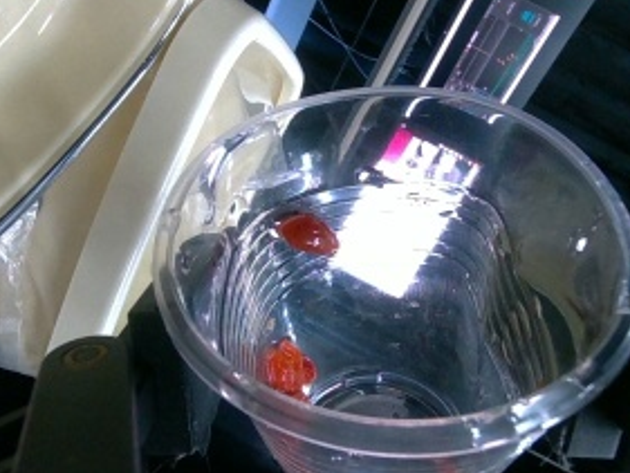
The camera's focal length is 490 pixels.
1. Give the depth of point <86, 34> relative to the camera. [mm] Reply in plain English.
Point <86, 34> has a depth from the camera of 133 mm.
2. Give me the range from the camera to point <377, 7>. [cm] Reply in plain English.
The distance from the camera to point <377, 7> is 173.8 cm.
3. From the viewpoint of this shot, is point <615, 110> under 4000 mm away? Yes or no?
yes
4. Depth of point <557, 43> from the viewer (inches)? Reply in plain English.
From the lens, point <557, 43> is about 63.7 in away.
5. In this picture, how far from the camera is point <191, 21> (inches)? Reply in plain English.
Point <191, 21> is at a depth of 5.7 in.
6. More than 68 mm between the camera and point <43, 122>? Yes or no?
yes
